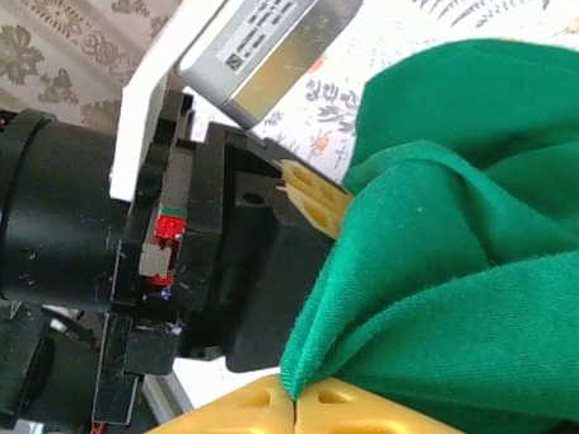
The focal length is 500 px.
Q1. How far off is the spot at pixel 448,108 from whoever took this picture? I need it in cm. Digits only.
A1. 26.0

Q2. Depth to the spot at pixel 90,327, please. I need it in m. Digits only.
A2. 0.460

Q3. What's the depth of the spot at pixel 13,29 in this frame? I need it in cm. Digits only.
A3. 54.4

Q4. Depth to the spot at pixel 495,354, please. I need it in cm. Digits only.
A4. 9.8

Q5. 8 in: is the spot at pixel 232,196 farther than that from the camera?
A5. no

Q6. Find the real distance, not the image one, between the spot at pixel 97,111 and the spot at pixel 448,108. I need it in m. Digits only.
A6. 0.504

